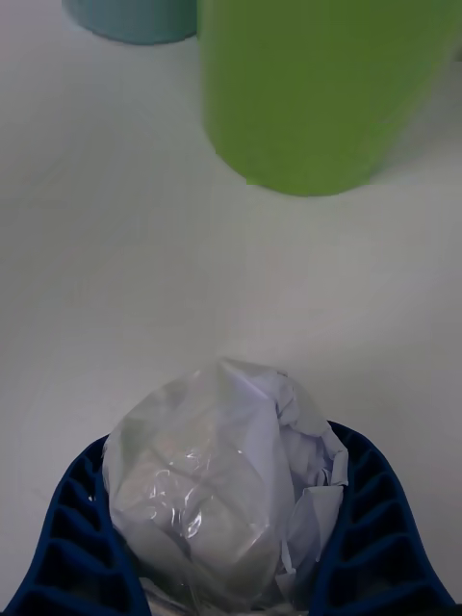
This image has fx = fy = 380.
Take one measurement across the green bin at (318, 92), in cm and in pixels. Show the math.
Real size ≈ 13.2 cm
Edges: (203, 98), (422, 98)
Apparent size = 422 − 203 = 219 px
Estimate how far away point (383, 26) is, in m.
0.152
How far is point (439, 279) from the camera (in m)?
0.252
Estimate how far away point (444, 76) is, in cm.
31.2
